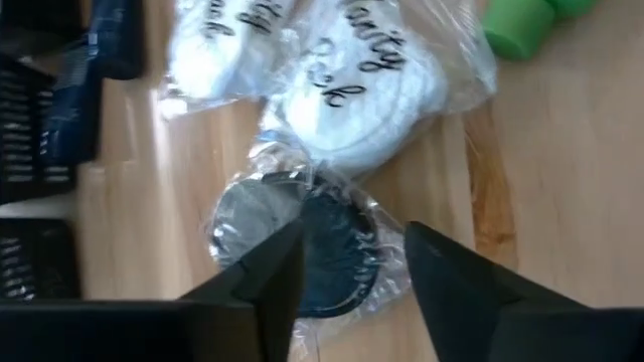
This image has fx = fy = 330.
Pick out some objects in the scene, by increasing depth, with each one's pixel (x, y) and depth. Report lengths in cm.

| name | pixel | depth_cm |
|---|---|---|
| green plastic object | [514, 29] | 12.8 |
| black round plastic-wrapped item | [342, 262] | 14.9 |
| black plastic basket | [25, 93] | 22.3 |
| black plastic basket | [38, 260] | 23.1 |

